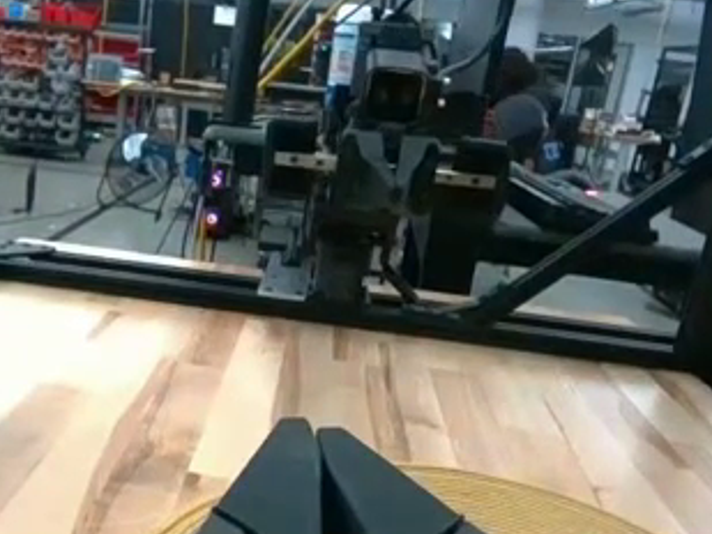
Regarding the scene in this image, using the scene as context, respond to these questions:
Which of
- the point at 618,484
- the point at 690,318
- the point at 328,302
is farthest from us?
the point at 690,318

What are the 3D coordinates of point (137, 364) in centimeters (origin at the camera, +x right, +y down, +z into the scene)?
(-12.9, 5.7, 42.3)

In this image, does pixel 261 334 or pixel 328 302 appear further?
pixel 328 302

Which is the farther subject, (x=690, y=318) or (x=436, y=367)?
(x=690, y=318)

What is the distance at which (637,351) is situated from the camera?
0.565m

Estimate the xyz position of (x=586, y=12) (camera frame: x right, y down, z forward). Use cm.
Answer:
(103.2, -115.7, 367.6)

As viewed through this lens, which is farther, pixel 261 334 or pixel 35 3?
pixel 35 3

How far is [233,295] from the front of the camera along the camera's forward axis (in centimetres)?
53.7

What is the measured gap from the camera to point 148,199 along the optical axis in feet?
10.463

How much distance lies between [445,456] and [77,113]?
3660 millimetres

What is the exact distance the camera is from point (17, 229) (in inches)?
104.76

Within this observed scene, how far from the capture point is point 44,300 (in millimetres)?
482

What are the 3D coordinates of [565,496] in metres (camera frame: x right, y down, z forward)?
(0.101, 0.112, 0.371)

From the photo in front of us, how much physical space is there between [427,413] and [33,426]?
0.705ft

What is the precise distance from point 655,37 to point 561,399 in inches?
138.34

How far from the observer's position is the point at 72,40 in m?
3.589

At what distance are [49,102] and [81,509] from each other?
12.201 feet

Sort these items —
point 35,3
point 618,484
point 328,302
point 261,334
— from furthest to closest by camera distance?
point 35,3 > point 328,302 > point 261,334 > point 618,484

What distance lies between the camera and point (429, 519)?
0.247 ft

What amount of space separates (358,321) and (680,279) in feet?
1.132

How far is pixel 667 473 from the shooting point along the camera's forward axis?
0.412m

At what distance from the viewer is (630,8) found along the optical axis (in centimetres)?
364.5

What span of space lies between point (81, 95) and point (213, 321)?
3507 mm
